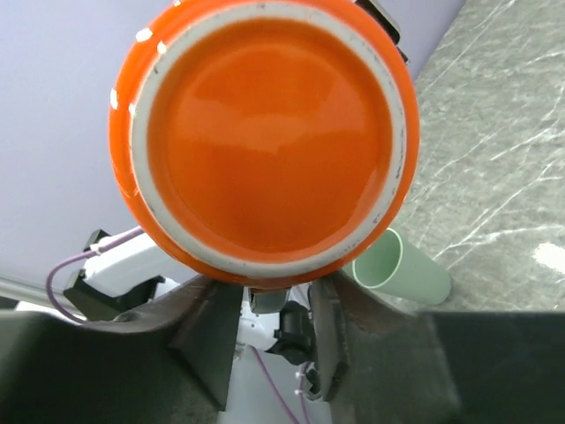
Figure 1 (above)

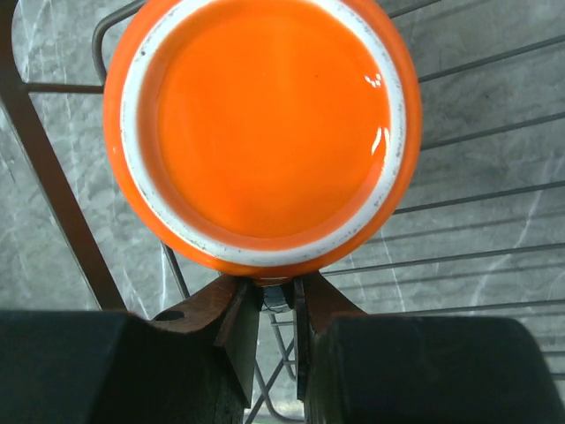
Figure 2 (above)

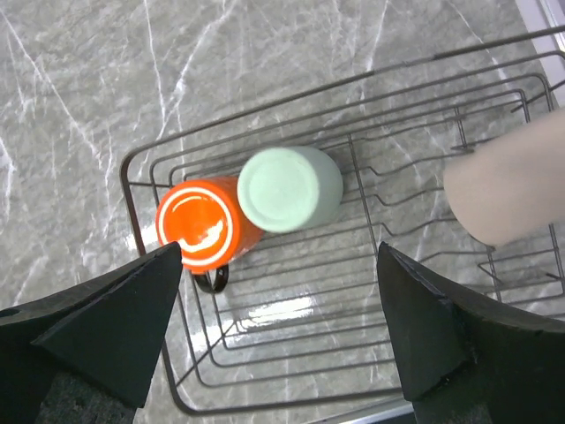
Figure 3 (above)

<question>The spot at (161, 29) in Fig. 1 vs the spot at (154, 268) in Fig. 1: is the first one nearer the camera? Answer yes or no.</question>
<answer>Yes.</answer>
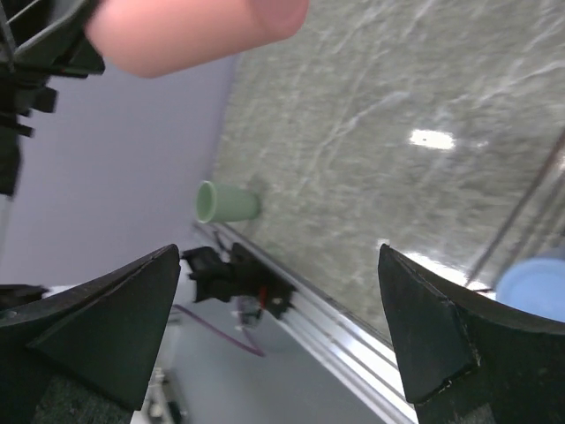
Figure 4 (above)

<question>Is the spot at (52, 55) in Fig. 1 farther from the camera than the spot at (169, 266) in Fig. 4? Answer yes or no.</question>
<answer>Yes.</answer>
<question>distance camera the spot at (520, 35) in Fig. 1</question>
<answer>59.1 centimeters.</answer>
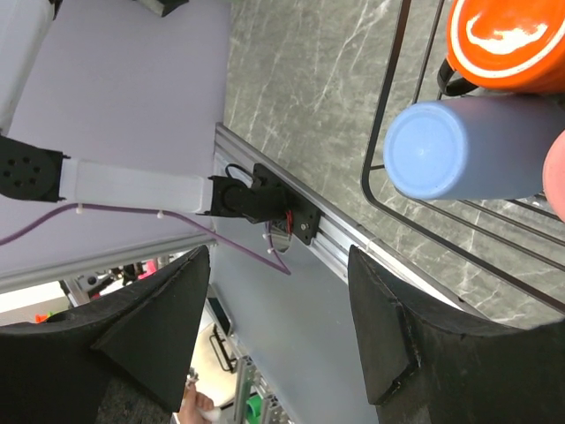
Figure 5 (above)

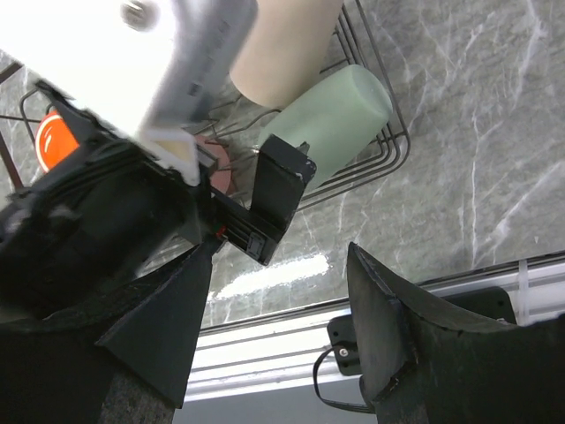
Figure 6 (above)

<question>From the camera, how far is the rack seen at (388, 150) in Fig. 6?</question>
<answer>38.1 centimeters.</answer>
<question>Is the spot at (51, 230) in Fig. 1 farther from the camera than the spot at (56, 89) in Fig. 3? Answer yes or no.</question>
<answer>Yes.</answer>
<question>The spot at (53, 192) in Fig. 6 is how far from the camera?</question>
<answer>12.3 centimeters.</answer>
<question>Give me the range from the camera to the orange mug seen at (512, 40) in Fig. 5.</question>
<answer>20.3 centimeters.</answer>
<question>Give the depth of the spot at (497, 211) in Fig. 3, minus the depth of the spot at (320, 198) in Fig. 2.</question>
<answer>17.1 centimeters.</answer>
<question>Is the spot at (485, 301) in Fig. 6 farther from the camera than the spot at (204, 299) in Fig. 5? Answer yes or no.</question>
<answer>Yes.</answer>
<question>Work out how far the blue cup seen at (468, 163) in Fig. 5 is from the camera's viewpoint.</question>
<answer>19.6 centimeters.</answer>
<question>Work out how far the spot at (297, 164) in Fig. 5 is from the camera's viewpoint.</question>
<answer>58.1 centimeters.</answer>
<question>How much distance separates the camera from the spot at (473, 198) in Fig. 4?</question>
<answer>38.4 centimeters.</answer>
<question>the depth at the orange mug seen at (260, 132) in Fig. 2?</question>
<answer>9.0 centimeters.</answer>
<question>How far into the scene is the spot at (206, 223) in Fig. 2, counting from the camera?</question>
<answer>9.3 centimeters.</answer>
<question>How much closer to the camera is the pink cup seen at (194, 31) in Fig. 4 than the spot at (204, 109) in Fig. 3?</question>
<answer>21.9 centimeters.</answer>
